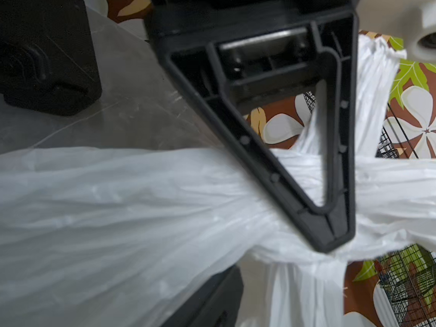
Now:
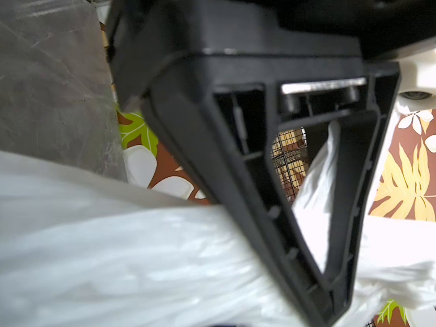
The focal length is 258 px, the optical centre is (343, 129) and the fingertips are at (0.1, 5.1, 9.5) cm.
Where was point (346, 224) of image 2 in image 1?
[331, 159]
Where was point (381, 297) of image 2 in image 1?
[396, 236]
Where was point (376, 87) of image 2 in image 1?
[324, 33]
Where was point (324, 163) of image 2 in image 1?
[313, 116]
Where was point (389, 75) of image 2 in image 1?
[339, 19]
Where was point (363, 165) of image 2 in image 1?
[335, 103]
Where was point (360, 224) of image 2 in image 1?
[350, 161]
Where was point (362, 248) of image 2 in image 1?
[360, 185]
